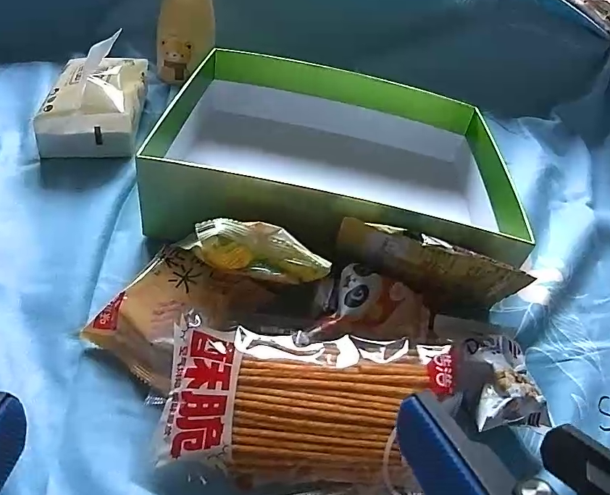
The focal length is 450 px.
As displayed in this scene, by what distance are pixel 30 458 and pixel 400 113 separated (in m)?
0.421

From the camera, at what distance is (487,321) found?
313 millimetres

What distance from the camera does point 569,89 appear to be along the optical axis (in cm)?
60.8

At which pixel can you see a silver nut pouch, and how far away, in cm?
[501, 383], 22.3 cm

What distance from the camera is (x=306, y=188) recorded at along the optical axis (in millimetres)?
262

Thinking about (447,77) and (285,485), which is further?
(447,77)

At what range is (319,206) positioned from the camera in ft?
0.888

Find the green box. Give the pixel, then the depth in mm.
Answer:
(331, 159), 416 mm

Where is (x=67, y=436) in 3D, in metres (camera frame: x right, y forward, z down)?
(-0.121, 0.192, 0.100)

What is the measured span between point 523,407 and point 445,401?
0.057 m

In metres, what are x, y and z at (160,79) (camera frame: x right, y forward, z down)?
(-0.163, 0.478, -0.201)

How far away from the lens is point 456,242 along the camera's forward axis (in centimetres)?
27.8

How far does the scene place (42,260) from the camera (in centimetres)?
26.6

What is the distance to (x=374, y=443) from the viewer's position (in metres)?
0.196

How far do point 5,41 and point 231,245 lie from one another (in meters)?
0.558

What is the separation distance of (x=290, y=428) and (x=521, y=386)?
0.447 feet

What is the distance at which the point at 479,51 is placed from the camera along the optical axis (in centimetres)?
58.5

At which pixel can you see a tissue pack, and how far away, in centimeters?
(92,108), 32.7 centimeters

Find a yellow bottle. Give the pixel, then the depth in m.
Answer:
(186, 22), 0.432 m

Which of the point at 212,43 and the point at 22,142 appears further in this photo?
the point at 212,43
